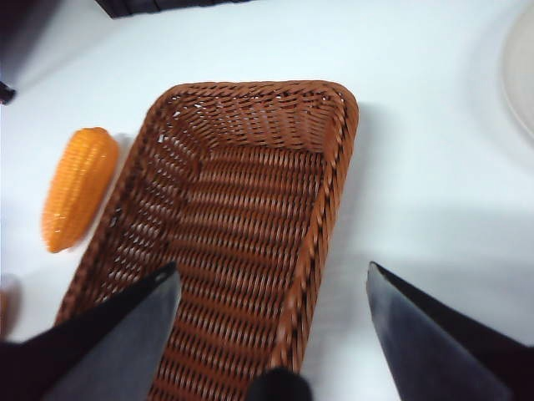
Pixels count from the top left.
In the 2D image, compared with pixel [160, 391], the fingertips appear higher.
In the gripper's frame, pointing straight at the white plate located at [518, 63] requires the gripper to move up.
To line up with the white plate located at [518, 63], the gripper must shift right.
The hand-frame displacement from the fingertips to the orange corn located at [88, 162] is 7.5 inches left, 1.3 inches down and 10.4 inches forward.
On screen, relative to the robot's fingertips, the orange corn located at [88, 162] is higher.
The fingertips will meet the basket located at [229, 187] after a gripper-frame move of 1.7 inches left, 1.9 inches down and 8.9 inches forward.
